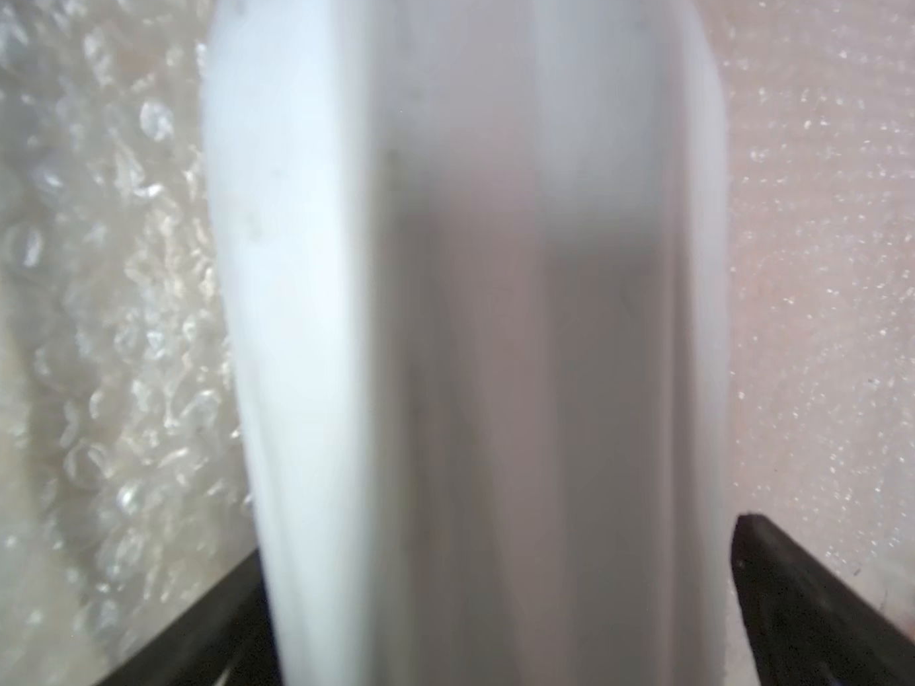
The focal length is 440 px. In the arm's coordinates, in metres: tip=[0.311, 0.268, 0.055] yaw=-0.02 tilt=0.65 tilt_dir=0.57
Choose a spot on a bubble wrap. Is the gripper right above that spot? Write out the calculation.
Bubble wrap: pixel (66, 515)
Going straight down, the gripper lands at: (445, 475)
Error right in the picture ≈ -0.081 m
Error up in the picture ≈ 0.011 m, after correcting for the viewing angle (in raw pixels, the point is below the landing spot)
Picture right, in the arm's axes = (cos(yaw), sin(yaw)) = (cos(-0.02), sin(-0.02)) = (1.000, -0.020)
Picture up, in the arm's axes = (-sin(yaw), cos(yaw)) = (0.020, 1.000)
Move = error right · picture right + error up · picture up = -0.081 · (1.000, -0.020) + 0.011 · (0.020, 1.000) = (-0.081, 0.013) m
Goal = tip + move = (0.311, 0.268) + (-0.081, 0.013) = (0.230, 0.281) m
Length of the move = √((-0.081)² + 0.013²) = 0.082 m
Lined up (within 0.02 m)? 0.082 ≥ 0.02, so no
